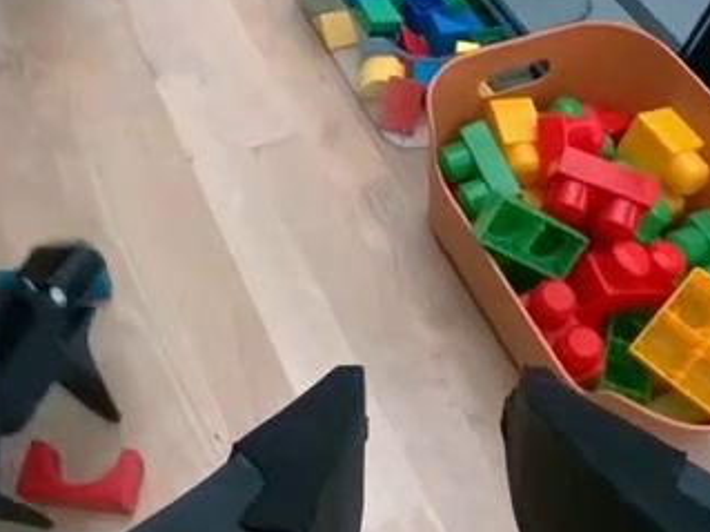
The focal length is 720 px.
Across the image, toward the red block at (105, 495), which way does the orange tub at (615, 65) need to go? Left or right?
Left.
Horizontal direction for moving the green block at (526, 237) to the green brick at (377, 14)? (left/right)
Left.
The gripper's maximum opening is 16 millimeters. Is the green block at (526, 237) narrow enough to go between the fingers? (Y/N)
N.
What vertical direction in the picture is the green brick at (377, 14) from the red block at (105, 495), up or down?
Up.
